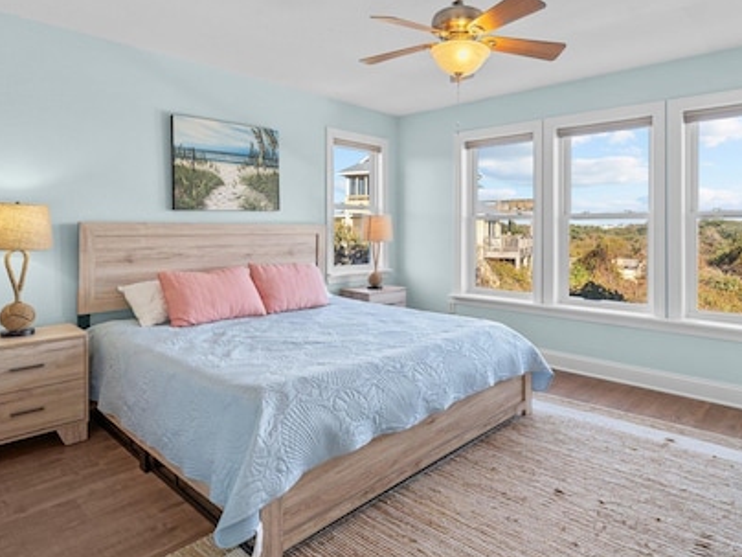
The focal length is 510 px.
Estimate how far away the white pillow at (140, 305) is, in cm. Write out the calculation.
Opposite edges: (139, 281), (149, 326)
True span ≈ 29.2 cm
Apparent span = √((149 - 139)² + (326 - 281)²) = 46 px
Depth = focal length × true span / apparent span = 510 × 29.2 / 46 = 323.7 cm
